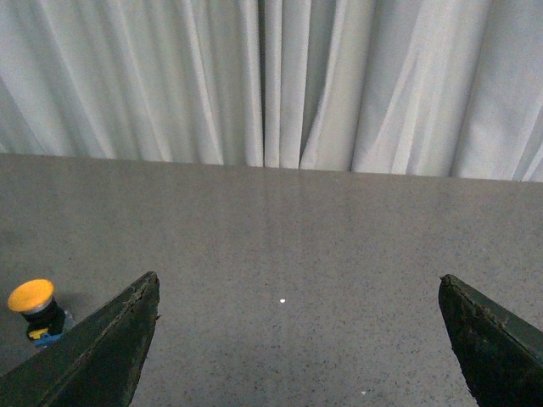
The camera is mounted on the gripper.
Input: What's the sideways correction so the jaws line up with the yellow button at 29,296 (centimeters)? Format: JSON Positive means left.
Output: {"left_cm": 24.1}
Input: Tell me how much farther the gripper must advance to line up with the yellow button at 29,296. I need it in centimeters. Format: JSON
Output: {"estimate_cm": 15.9}
